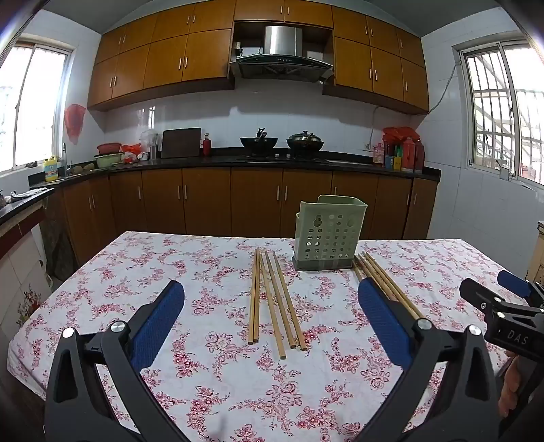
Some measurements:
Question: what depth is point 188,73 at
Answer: 133.3 cm

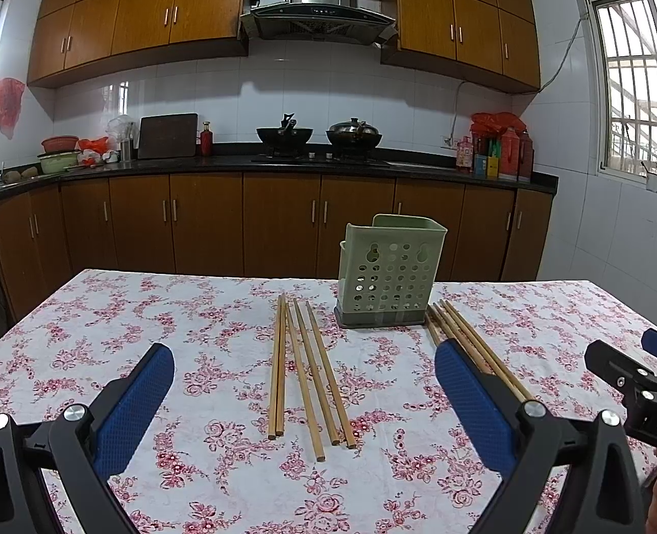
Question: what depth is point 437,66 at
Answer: 163.1 cm

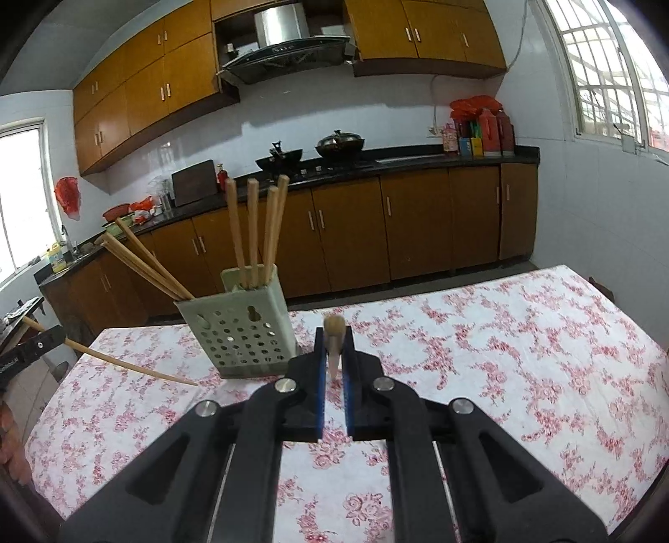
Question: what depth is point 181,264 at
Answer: 148.5 cm

